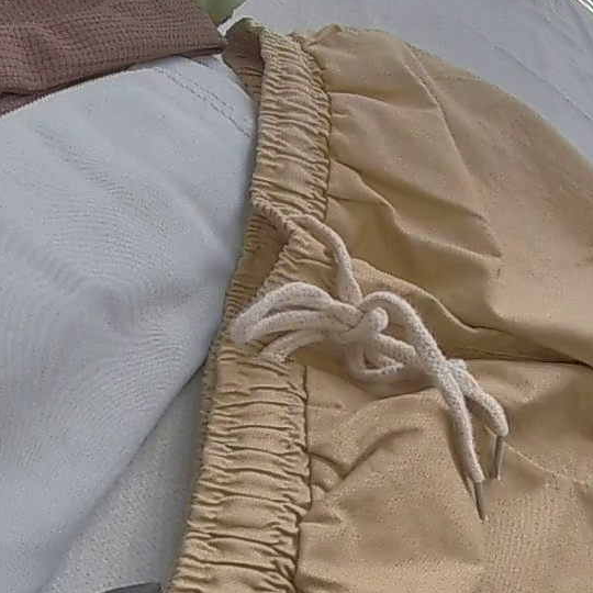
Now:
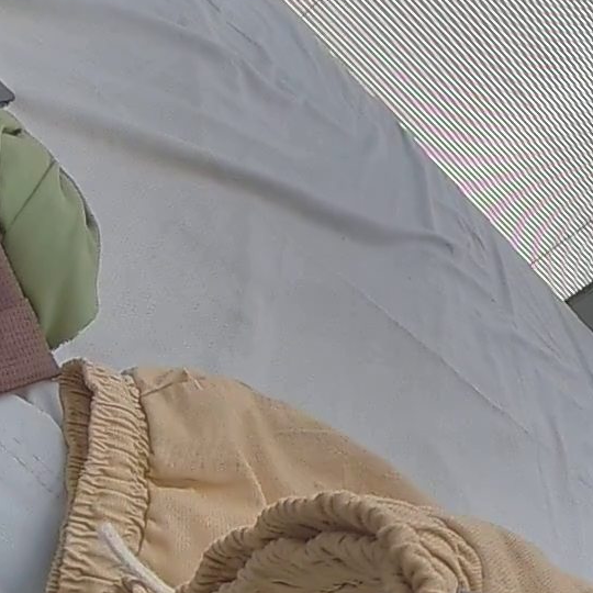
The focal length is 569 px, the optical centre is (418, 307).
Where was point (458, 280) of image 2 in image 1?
[540, 35]
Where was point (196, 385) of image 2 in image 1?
[350, 33]
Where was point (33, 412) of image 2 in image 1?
[211, 71]
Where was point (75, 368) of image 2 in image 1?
[242, 32]
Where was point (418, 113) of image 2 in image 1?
out of view
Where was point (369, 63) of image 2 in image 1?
out of view
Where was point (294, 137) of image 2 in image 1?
out of view
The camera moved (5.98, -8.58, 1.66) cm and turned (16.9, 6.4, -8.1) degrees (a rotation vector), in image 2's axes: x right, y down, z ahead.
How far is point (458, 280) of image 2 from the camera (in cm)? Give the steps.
Match in image 1: (540, 35)
Lens distortion: too large to triangulate
Depth by eye ≈ 80.7 cm
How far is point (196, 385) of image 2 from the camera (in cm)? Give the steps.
Match in image 1: (350, 33)
Lens distortion: too large to triangulate
Depth by eye ≈ 25.2 cm
